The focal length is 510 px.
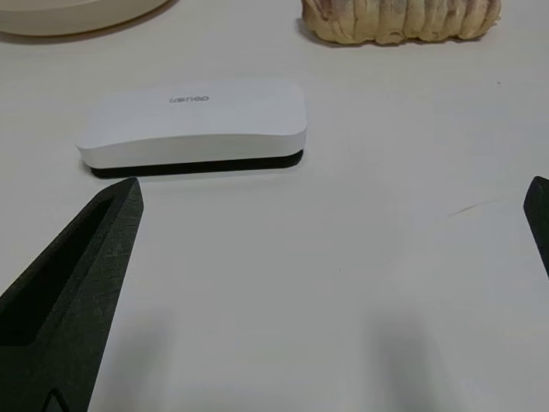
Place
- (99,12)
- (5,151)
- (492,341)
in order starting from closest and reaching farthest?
(492,341) → (5,151) → (99,12)

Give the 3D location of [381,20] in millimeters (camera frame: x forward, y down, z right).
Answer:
(392, -143, 83)

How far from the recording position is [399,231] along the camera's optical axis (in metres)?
0.266

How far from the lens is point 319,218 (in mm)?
277

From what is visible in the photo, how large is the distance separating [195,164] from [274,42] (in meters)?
0.175

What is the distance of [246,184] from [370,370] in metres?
0.134

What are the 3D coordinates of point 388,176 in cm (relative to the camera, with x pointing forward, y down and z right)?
(29.9, -1.7, 6.8)

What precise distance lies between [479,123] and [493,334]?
16.4 centimetres

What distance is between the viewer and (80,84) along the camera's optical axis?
15.70 inches

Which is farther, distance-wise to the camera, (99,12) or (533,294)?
(99,12)

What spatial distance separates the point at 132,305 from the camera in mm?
242

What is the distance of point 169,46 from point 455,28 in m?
0.237

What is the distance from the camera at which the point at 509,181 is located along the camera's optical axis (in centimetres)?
29.0

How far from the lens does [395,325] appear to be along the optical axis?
0.737ft

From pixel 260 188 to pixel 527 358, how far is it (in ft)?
0.536

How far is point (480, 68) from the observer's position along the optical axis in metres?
0.384

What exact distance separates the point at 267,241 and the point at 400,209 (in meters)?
0.076

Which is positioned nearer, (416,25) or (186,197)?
(186,197)

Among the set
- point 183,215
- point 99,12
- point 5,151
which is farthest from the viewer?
point 99,12

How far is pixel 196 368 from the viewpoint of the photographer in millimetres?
216

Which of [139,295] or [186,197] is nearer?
[139,295]

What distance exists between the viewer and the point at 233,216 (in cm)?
28.2

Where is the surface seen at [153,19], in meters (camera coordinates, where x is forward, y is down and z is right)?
(0.483, -0.175, -0.114)
